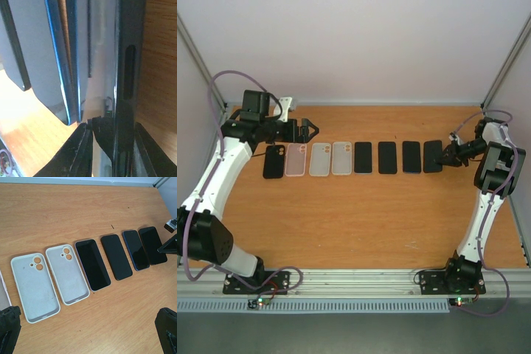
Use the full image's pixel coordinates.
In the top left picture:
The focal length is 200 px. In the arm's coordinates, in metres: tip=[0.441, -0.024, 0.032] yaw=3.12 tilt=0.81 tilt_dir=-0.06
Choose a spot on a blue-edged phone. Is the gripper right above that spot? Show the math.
Blue-edged phone: at (55, 32)
Spot straight below the gripper: (109, 133)
Error right in the image ≈ -0.061 m
Error up in the image ≈ 0.034 m
Image right, in the arm's axes = (cos(yaw), sin(yaw)) = (cos(3.12), sin(3.12)) = (-1.000, 0.022)
Image up, in the arm's axes = (-sin(yaw), cos(yaw)) = (-0.022, -1.000)
Move = error right × image right + error up × image up = -0.061 × (-1.000, 0.022) + 0.034 × (-0.022, -1.000) = (0.060, -0.035) m
Goal = tip + move = (0.441, -0.024) + (0.060, -0.035) = (0.501, -0.059) m
Length of the move = √(0.060² + (-0.035)²) = 0.069 m
Lined up (within 0.02 m)? 0.069 ≥ 0.02, so no
